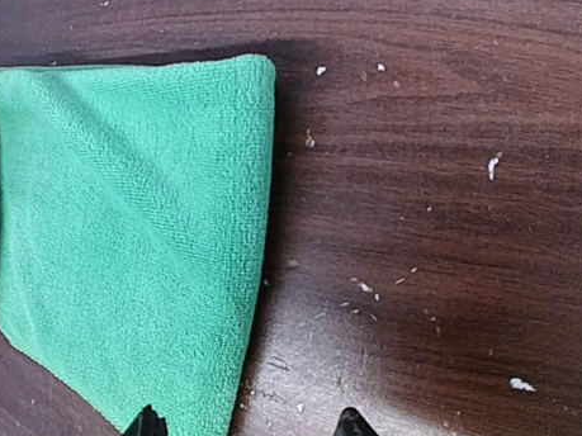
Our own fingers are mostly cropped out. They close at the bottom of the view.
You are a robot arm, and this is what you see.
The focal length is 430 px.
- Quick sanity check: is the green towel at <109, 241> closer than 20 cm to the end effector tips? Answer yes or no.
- Yes.
